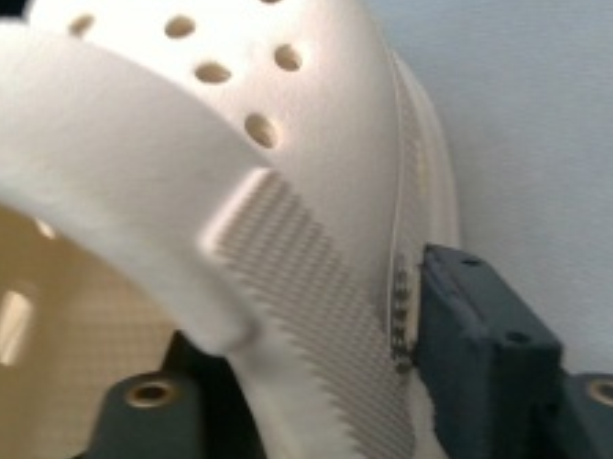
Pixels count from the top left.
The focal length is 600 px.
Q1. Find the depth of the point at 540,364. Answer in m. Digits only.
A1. 0.072

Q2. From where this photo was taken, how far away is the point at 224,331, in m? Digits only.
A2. 0.064

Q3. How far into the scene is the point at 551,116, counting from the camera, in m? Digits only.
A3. 0.162

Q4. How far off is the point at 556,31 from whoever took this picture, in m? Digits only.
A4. 0.170

